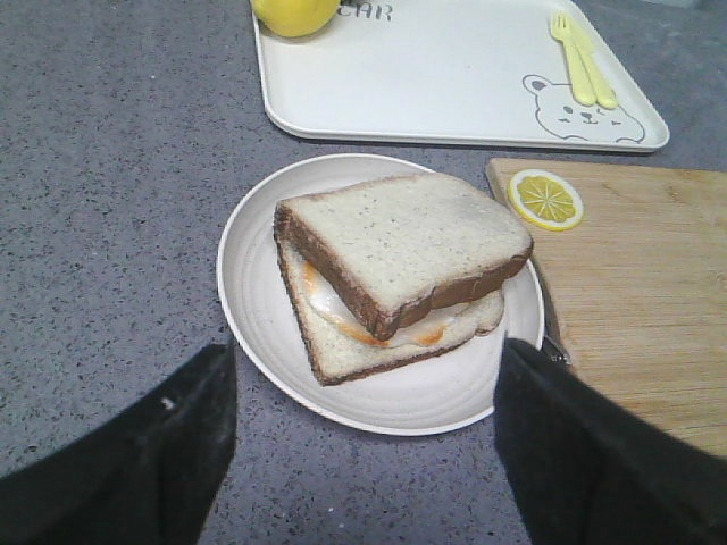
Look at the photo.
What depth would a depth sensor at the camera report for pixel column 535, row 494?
approx. 9.4 cm
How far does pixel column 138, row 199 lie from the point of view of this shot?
approx. 35.6 cm
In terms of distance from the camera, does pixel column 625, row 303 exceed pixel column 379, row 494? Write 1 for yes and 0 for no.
1
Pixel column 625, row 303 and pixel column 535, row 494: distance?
approx. 31.9 cm
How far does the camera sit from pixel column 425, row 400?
approx. 31.3 cm
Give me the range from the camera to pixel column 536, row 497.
approx. 9.3 cm
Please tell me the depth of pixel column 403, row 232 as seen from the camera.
approx. 32.0 cm
